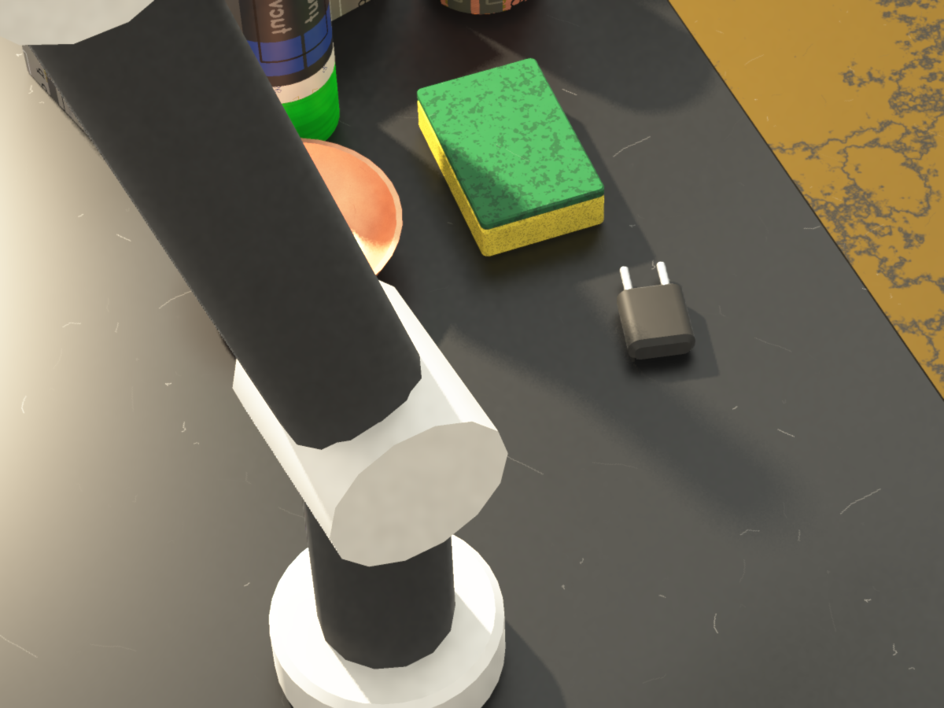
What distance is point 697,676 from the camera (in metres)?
1.203

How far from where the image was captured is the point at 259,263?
92.7 centimetres

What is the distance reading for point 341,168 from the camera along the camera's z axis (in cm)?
137.8

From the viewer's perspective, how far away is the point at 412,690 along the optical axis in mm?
1162

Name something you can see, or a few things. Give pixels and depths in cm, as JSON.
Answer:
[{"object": "sponge", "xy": [510, 156], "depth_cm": 137.2}]

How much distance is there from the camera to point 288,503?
1.270 metres

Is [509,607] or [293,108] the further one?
[293,108]

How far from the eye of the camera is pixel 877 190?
7.346 feet

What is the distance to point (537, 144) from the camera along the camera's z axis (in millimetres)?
1377

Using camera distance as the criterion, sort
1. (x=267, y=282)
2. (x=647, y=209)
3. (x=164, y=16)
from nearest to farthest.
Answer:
(x=164, y=16)
(x=267, y=282)
(x=647, y=209)

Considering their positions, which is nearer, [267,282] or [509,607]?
[267,282]

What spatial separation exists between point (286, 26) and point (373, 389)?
14.89 inches

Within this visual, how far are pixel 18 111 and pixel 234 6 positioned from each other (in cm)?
17.0

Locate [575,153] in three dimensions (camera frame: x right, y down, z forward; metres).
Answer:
(0.054, -0.104, 1.372)

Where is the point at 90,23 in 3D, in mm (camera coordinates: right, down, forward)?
(-113, -98, 789)

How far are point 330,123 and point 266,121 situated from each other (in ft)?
1.727

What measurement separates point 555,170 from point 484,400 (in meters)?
0.136

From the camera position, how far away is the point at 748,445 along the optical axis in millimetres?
1285
